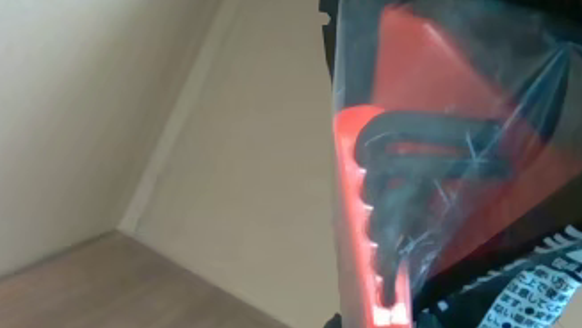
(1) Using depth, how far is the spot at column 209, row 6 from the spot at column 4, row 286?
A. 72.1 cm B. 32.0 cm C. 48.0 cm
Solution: C. 48.0 cm
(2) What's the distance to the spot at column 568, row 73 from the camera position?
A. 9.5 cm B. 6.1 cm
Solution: A. 9.5 cm
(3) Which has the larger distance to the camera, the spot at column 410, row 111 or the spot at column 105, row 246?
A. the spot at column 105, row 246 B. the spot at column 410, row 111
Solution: A. the spot at column 105, row 246
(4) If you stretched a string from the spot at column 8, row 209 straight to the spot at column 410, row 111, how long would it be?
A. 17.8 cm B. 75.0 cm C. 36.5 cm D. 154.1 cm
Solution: B. 75.0 cm
